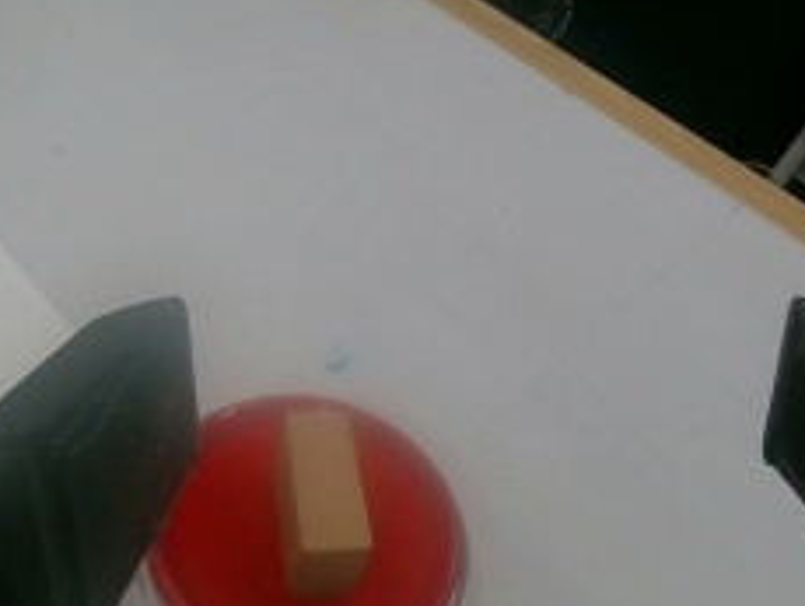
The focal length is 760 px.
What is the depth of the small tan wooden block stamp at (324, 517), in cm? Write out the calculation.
Actual span ≈ 4.0 cm
Endpoints: (313, 410), (332, 594)
Span in the image = √((332 − 313)² + (594 − 410)²) = 185 px
Distance = focal length × actual span ÷ span in the image = 760 × 4.0 ÷ 185 = 16.4 cm
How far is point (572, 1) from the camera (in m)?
1.82
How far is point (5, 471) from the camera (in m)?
0.06
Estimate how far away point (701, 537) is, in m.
0.24
